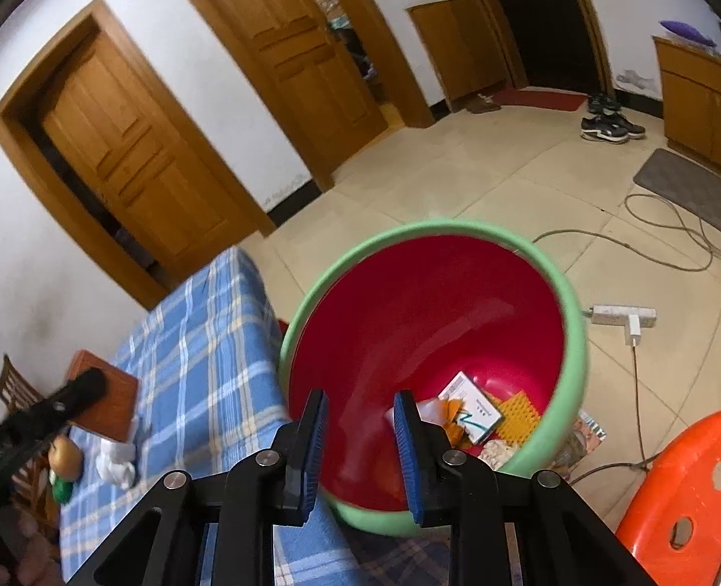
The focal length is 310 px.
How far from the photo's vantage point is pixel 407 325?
0.342 m

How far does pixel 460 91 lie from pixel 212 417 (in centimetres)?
247.8

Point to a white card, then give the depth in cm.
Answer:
(472, 406), 34.8 cm

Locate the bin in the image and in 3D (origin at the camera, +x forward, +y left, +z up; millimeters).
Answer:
(576, 337), at (133, -113, -21)

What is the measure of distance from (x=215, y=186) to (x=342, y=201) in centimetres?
82.3

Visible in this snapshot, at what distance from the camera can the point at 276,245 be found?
66.54 inches

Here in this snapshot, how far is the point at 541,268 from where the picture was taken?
0.589ft

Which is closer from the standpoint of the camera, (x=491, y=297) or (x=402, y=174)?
(x=491, y=297)

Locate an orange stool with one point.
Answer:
(696, 502)

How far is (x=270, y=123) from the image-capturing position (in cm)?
151.6

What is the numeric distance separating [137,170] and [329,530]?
2.177 m

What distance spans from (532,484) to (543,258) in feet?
0.518

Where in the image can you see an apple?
[65, 454]

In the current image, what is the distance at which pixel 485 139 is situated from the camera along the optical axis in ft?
4.879

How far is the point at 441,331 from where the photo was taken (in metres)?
0.353

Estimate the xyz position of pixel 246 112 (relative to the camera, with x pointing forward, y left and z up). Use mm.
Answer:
(1422, 621, 1004)

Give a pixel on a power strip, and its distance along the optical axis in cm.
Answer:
[621,316], 54.7 cm

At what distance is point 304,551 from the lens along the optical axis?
0.117 metres

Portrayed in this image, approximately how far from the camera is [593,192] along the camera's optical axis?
88.2 centimetres

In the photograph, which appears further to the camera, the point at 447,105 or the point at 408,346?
the point at 447,105

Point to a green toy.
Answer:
(62, 490)

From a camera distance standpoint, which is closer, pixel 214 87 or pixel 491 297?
pixel 491 297

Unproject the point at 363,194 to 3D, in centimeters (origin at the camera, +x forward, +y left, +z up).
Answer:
(161.9, -1.6, 53.3)
